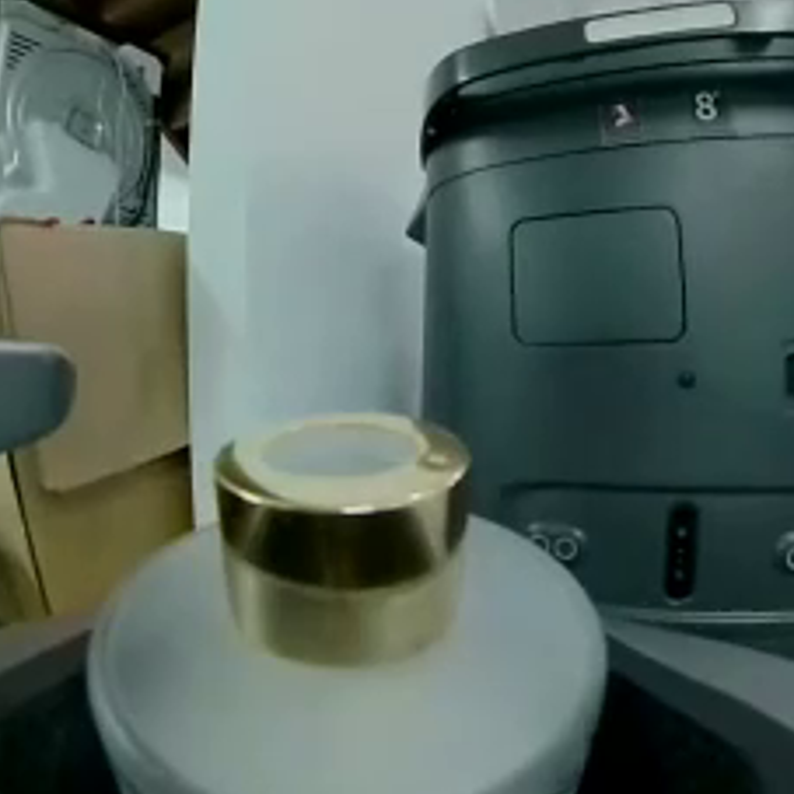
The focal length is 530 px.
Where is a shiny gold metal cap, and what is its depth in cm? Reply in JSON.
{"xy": [344, 529], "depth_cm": 6.6}
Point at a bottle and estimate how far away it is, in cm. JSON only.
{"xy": [351, 792], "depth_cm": 5.7}
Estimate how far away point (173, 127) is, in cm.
213.9
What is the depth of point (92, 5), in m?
1.795
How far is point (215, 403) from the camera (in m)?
0.578
